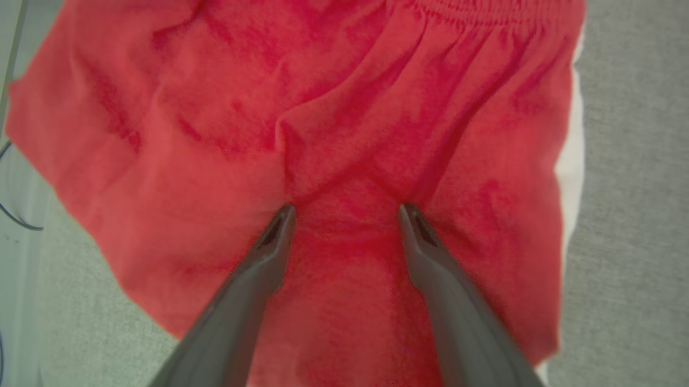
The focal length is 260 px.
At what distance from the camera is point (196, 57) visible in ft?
0.390

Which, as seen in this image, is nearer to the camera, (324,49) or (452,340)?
(452,340)

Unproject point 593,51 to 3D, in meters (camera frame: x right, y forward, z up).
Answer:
(0.092, 0.090, 0.057)

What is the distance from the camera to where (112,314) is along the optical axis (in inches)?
4.56

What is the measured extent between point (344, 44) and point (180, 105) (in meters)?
0.077

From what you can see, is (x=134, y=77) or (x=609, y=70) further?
(x=134, y=77)

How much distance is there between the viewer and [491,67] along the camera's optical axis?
0.316ft

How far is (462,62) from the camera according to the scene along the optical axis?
100 millimetres

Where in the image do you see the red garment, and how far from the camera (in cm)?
(322,108), 10.1 cm

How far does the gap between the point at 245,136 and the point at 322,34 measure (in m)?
0.055

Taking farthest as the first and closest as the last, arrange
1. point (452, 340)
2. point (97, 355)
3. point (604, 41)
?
point (97, 355) > point (604, 41) > point (452, 340)

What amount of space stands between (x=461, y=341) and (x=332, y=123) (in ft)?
0.271

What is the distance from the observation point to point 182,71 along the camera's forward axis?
117 millimetres

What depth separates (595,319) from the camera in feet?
0.308

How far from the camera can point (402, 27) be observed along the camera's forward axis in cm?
10.2

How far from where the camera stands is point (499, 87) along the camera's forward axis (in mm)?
96

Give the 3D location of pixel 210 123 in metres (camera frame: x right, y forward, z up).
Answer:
(-0.059, 0.112, 0.036)

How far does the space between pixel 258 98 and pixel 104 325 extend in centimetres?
12.8
